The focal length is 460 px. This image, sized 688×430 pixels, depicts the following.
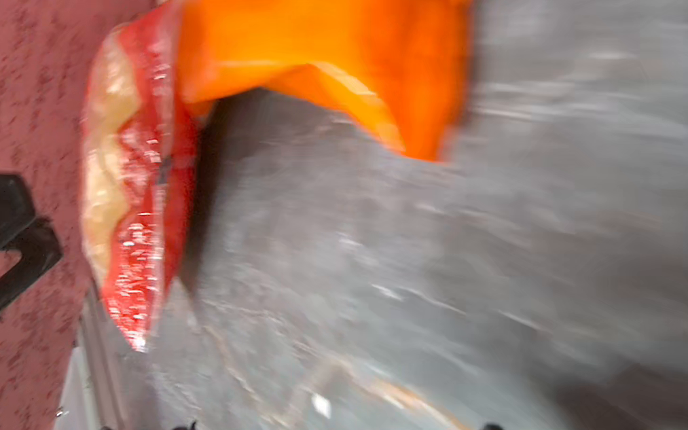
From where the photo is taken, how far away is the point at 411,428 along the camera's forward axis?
14.3 cm

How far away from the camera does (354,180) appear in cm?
17.6

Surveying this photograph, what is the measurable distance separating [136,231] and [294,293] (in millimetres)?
110

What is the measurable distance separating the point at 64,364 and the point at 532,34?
0.588 metres

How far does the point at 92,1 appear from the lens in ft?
1.375

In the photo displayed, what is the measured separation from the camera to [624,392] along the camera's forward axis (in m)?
0.101

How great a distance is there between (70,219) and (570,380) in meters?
0.500

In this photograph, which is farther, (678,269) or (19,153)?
(19,153)

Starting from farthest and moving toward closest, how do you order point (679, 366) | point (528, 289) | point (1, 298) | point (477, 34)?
point (1, 298)
point (477, 34)
point (528, 289)
point (679, 366)

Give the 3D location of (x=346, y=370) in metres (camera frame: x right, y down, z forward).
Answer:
(0.000, 0.052, 0.168)

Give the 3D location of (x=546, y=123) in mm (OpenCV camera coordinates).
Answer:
(52, -22, 121)

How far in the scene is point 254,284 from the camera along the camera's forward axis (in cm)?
22.6

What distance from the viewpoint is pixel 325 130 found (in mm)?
195

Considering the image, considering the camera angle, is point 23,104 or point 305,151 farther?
point 23,104

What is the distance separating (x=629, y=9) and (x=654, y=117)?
0.086ft

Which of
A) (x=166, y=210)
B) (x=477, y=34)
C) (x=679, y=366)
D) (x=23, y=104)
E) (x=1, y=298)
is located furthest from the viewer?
(x=23, y=104)

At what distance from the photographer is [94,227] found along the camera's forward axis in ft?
0.961

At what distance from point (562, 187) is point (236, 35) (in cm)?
11.6

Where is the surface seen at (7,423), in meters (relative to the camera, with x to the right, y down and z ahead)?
(-0.382, 0.220, 0.513)

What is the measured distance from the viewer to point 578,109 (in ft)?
0.377

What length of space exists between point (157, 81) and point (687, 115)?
212mm

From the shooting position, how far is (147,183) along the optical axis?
24.2cm

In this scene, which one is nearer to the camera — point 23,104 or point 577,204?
point 577,204
